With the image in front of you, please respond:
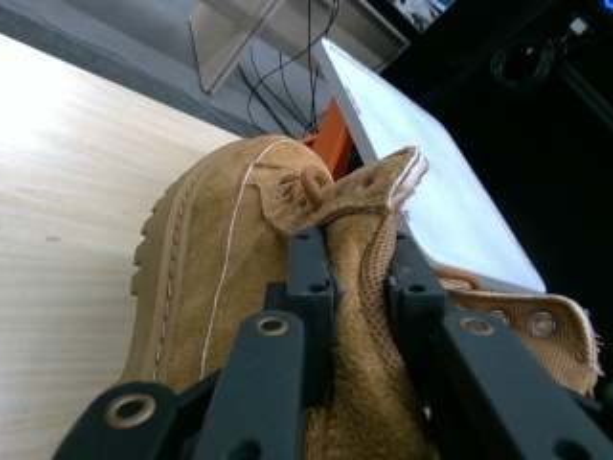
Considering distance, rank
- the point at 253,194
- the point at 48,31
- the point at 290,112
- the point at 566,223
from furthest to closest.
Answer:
the point at 290,112 → the point at 48,31 → the point at 566,223 → the point at 253,194

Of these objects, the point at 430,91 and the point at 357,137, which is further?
the point at 430,91

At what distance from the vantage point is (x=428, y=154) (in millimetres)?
418

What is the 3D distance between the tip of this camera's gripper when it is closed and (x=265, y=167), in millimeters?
82

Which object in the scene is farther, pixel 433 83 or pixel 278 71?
pixel 278 71

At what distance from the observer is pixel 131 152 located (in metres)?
0.39

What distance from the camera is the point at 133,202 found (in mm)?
359

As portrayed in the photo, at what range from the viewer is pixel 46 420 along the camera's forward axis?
232 millimetres

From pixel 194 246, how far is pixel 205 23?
76.16 inches

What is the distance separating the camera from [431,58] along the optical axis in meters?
1.28

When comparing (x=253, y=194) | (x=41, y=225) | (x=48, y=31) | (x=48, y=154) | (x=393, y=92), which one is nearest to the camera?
(x=253, y=194)

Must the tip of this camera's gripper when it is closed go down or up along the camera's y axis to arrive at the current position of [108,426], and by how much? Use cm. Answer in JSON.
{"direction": "down", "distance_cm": 1.7}

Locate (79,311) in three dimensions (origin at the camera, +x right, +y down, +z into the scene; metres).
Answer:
(-0.150, 0.054, 0.277)

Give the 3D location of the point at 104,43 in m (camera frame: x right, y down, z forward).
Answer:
(-0.720, -0.666, 1.484)

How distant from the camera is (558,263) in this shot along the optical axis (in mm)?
1131

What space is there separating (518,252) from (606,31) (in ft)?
3.37

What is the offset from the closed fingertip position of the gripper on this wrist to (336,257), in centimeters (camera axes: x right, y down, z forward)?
(-0.5, -0.1, -1.8)

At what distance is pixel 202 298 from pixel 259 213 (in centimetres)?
4.0

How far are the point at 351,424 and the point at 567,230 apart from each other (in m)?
1.26

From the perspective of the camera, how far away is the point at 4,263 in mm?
263

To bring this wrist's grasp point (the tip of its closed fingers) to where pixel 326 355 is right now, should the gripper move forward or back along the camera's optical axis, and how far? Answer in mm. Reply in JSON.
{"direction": "back", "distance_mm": 32}

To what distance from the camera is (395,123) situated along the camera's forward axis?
1.327 ft

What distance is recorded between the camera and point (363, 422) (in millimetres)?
77

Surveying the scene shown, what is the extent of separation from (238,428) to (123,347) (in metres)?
0.27

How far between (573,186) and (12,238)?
1.26 m

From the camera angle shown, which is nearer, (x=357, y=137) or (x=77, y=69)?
(x=357, y=137)

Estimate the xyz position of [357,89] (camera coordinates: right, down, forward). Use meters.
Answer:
(0.047, -0.129, 0.379)
